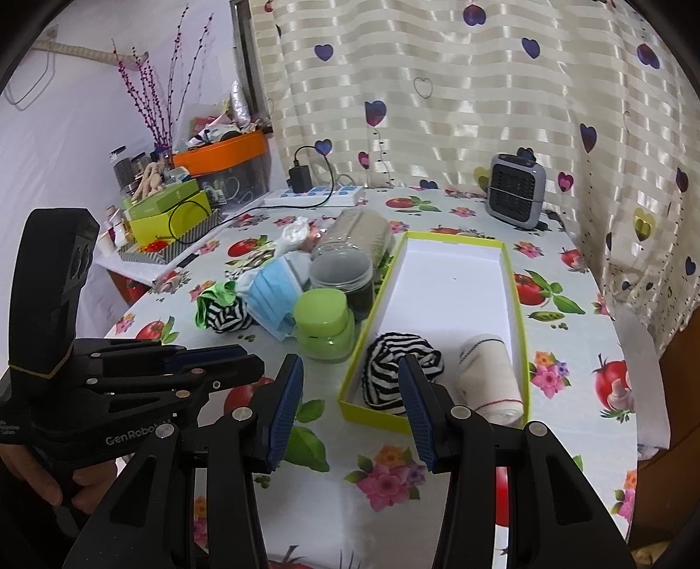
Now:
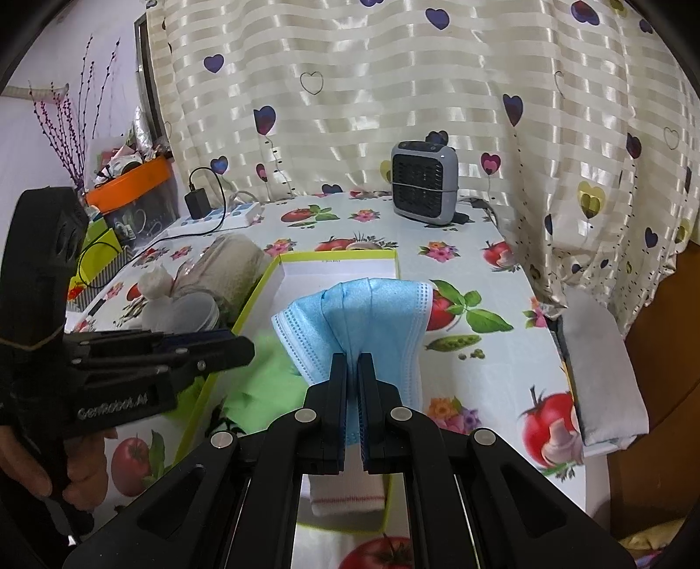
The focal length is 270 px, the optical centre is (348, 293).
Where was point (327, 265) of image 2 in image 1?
[446, 246]
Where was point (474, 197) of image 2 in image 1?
[549, 210]
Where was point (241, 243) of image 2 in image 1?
[376, 216]
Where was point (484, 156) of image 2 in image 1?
[561, 174]
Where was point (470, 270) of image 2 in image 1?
[552, 267]
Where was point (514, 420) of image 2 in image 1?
[589, 374]
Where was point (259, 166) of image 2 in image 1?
[362, 154]
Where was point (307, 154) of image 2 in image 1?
[411, 150]
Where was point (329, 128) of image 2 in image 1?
[434, 130]
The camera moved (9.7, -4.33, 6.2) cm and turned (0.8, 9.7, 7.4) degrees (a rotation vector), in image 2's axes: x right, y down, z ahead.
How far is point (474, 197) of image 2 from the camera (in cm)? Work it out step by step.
In image 1: (549, 210)
Lens distortion: too large to triangulate
Depth by eye ≈ 51.7 cm
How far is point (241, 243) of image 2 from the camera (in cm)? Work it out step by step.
In image 1: (376, 216)
Lens distortion: too large to triangulate
Depth by eye ≈ 32.6 cm
